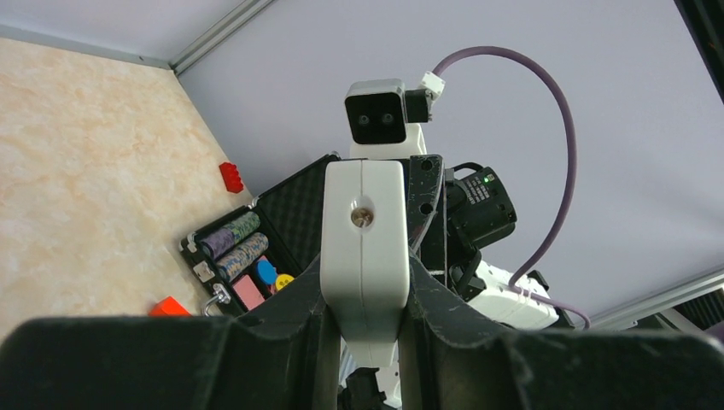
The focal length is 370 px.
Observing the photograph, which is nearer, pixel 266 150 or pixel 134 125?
pixel 134 125

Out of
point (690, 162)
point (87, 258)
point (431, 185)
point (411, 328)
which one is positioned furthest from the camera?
point (690, 162)

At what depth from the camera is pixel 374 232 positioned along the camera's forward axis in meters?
0.090

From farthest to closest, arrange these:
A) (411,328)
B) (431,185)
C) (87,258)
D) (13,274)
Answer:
(87,258), (13,274), (431,185), (411,328)

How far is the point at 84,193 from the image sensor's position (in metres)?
0.479

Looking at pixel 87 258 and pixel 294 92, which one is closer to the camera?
pixel 87 258

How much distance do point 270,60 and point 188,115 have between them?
0.223 meters

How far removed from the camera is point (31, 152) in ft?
1.463

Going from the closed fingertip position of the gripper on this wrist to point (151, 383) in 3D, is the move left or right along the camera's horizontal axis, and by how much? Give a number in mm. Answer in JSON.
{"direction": "left", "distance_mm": 18}

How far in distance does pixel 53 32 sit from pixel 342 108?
1.699 ft

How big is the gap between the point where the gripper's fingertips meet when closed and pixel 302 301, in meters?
0.065

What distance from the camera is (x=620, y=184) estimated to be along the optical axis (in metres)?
0.796

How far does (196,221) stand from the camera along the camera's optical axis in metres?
0.646

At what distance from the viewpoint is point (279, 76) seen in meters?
0.853

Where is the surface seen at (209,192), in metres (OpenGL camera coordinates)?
(-0.311, 0.025, -0.721)

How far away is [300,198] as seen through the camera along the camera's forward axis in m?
0.789

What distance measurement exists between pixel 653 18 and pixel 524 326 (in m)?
0.677

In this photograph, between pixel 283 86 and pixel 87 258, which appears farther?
pixel 283 86

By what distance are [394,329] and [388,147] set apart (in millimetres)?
194

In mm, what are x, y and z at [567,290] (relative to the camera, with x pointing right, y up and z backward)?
(474, -204, -870)

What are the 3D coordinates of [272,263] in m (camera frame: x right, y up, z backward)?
(-0.194, -0.119, -0.752)

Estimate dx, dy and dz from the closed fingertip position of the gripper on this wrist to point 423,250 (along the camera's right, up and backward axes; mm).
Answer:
(36, -10, -91)

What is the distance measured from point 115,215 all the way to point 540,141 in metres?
0.799

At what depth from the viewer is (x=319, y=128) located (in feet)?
2.847

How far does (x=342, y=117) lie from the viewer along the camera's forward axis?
2.800 feet

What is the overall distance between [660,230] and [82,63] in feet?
3.824

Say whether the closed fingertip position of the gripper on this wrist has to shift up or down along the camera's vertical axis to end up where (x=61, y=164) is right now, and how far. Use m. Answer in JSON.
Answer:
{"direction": "up", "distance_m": 0.072}
